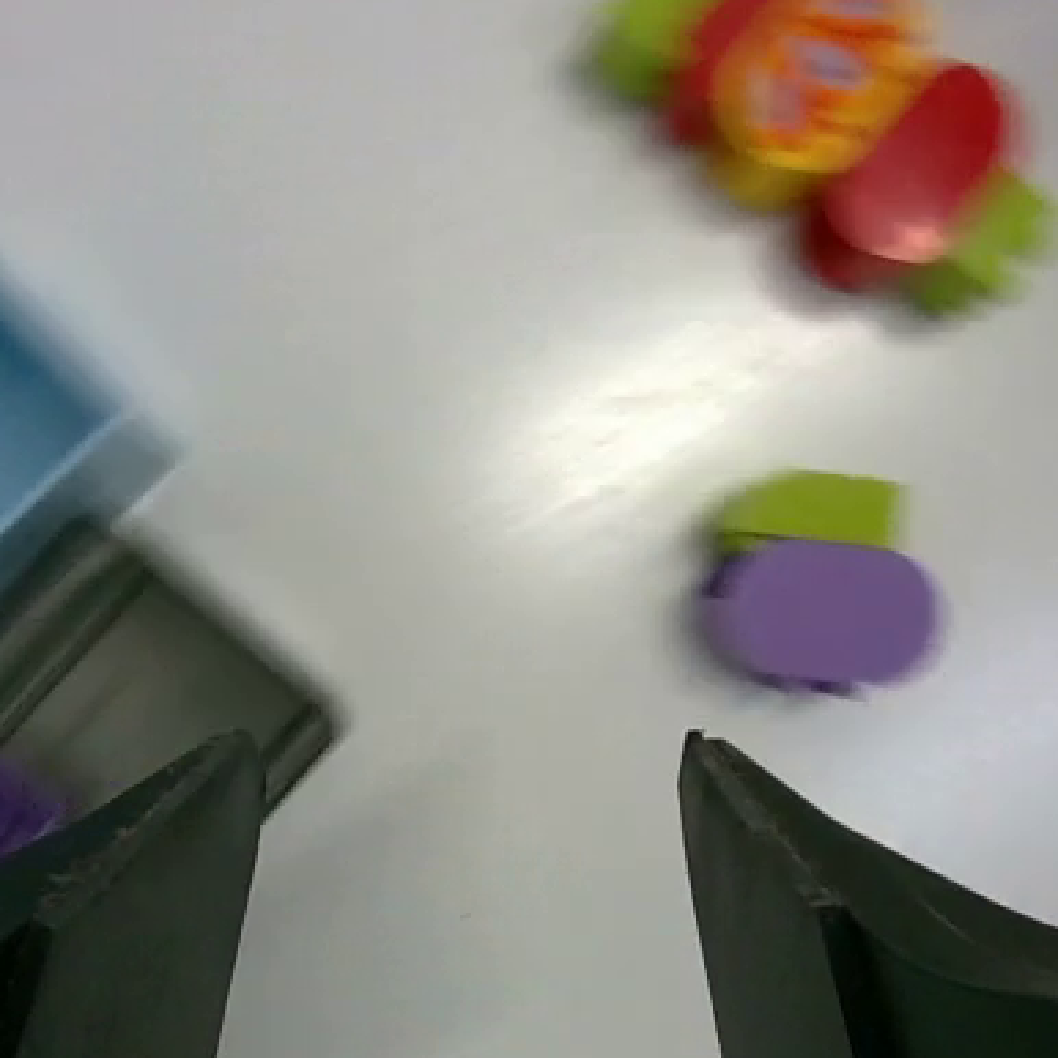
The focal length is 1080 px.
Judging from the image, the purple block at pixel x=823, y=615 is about 65 millimetres long.
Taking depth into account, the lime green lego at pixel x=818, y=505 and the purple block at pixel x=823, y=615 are 31 millimetres apart.
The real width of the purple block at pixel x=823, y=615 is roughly 40 millimetres.
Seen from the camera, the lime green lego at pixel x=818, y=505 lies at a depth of 299 millimetres.
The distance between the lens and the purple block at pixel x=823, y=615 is 298 millimetres.
